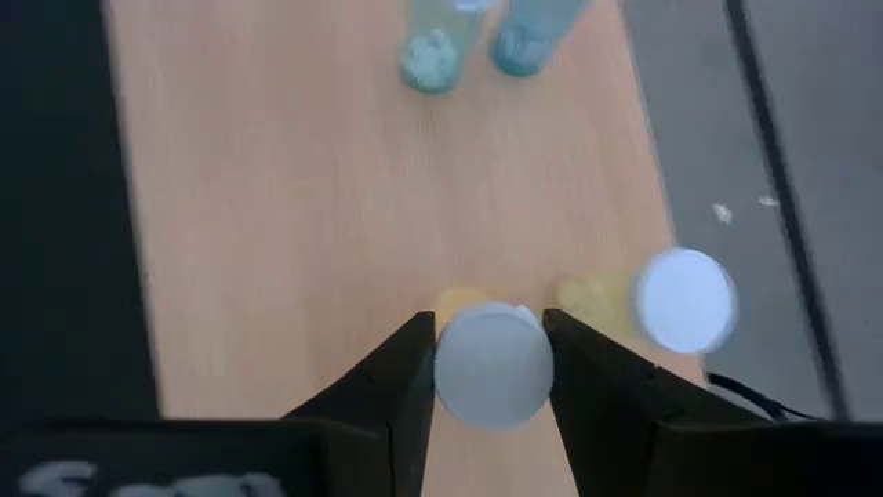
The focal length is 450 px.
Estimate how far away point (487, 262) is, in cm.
16.9
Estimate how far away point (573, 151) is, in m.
0.18
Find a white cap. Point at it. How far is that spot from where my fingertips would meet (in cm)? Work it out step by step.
Where the fingertips would meet: pixel (486, 327), depth ~ 10.9 cm
White cap: pixel (494, 370), depth ~ 10.6 cm
Forward = object depth - fingertip depth = 10.6 - 10.9 = -0.3 cm
Right of the fingertips ~ 0.2 cm
Down from the fingertips ~ 1.0 cm
Total distance = sqrt(forward**2 + right**2 + down**2) = sqrt((-0.3)**2 + 0.2**2 + 1.0**2) = 1.1 cm
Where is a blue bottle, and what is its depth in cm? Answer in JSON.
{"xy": [541, 20], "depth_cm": 15.0}
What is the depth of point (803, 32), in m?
1.42
